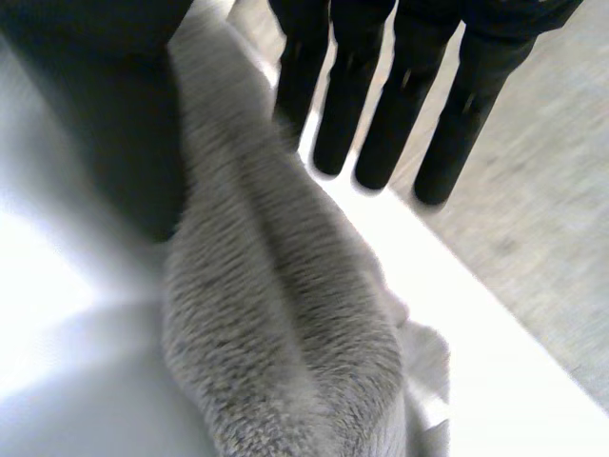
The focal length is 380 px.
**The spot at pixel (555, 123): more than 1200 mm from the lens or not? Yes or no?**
no

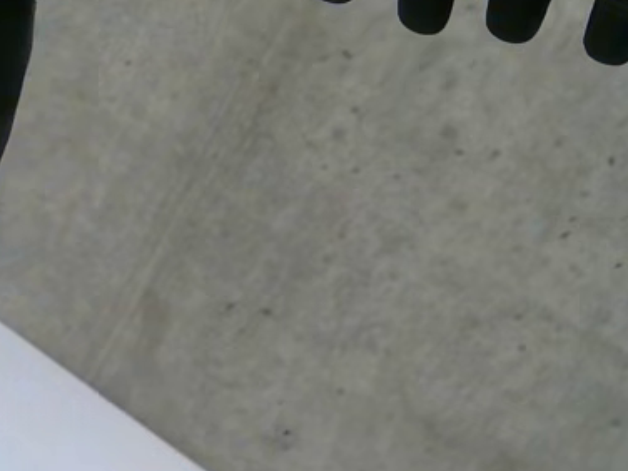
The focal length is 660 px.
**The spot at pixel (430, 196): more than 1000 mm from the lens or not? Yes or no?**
no

